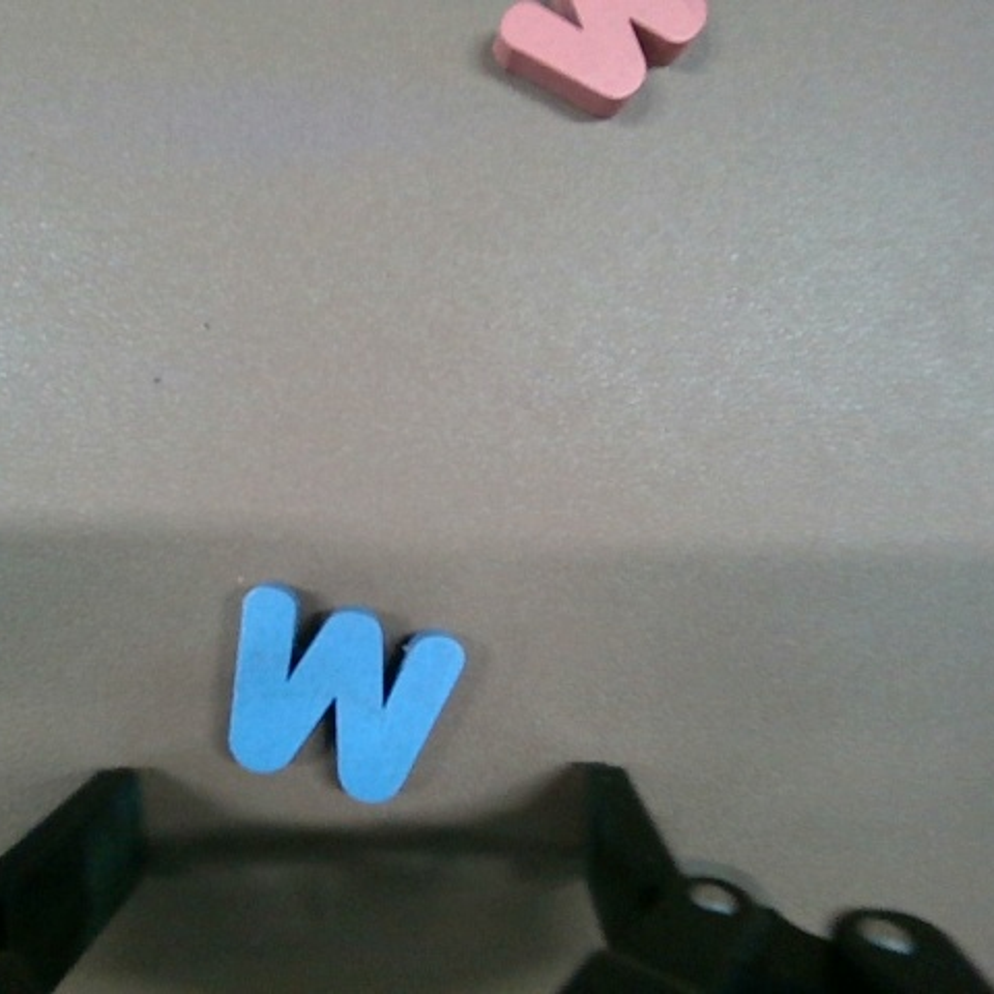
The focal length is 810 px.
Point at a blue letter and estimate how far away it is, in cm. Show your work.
Pixel: (280, 698)
Edge pixels: (236, 670), (432, 725)
Span in the image = √((432 − 236)² + (725 − 670)²) = 204 px
Actual span ≈ 3.4 cm
Distance = focal length × actual span ÷ span in the image = 810 × 3.4 ÷ 204 = 13.5 cm
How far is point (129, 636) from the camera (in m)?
0.139
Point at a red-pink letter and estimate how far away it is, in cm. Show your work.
Pixel: (589, 50)
Edge pixels: (498, 57), (674, 57)
Span in the image = 674 − 498 = 176 px
Actual span ≈ 3.0 cm
Distance = focal length × actual span ÷ span in the image = 810 × 3.0 ÷ 176 = 13.8 cm
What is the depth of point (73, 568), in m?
0.138
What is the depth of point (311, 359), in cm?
13.9
